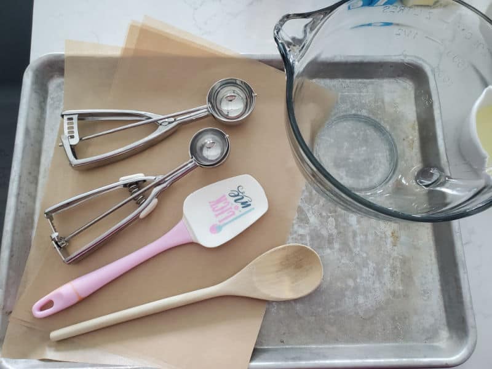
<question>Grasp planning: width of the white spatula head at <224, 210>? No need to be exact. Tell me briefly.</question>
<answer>Close to 6 cm.</answer>
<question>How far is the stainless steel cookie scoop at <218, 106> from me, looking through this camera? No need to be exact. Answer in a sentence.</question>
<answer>I'd estimate 61 cm.</answer>
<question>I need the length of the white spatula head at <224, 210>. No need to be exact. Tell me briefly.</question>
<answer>Best guess, 9 cm.</answer>
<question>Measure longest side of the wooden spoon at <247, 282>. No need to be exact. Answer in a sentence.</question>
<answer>That's around 28 cm.</answer>
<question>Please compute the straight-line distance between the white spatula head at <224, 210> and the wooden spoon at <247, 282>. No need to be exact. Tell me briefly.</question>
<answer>Estimated: 8 cm.</answer>
